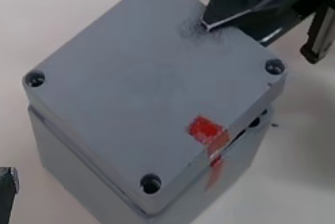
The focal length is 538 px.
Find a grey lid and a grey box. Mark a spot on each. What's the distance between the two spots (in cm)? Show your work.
Grey lid: at (144, 78), depth: about 19.8 cm
Grey box: at (103, 183), depth: about 19.8 cm
Difference in the image plane: about 4.2 cm
Depth difference = 19.8 - 19.8 = 0.0 cm
Distance = sqrt(difference in the image plane^2 + depth difference^2) = sqrt(4.2^2 + 0.0^2) = 4.2 cm
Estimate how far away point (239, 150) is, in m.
0.218
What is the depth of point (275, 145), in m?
0.268
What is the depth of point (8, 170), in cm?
10.2
